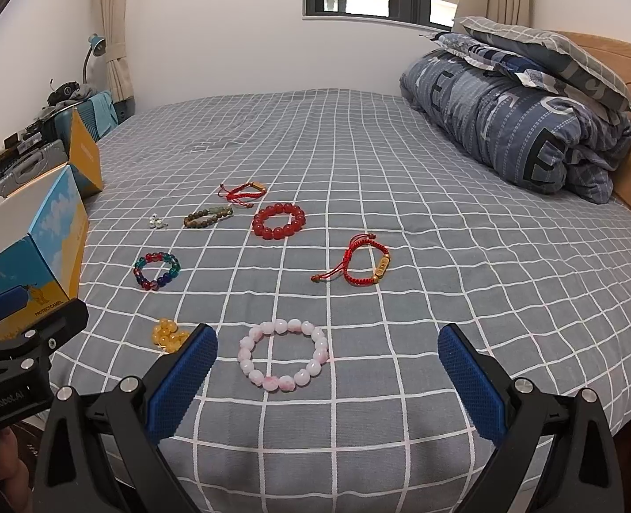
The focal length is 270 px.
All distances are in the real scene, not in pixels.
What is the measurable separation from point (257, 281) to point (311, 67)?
1.169 metres

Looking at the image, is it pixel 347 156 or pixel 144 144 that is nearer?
pixel 347 156

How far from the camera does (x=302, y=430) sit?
0.157 m

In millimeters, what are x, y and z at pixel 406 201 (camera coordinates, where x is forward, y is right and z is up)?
(400, 140, 85)

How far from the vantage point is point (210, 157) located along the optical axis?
0.611 metres

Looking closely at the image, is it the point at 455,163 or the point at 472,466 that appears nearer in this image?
the point at 472,466

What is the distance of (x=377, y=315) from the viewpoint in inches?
9.42

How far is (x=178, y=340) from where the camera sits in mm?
212

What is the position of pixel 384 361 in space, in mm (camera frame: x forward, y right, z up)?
(198, 54, -83)

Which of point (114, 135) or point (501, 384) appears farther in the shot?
point (114, 135)

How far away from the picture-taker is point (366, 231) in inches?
13.37

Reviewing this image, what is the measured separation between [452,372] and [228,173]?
20.73 inches

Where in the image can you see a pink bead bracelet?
(283,354)

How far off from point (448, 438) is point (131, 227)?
0.469 m

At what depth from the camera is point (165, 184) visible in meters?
0.489

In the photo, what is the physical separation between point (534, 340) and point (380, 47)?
127.3cm

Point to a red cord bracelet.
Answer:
[365, 266]

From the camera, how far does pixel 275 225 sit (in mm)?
357

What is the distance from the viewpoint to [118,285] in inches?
10.38
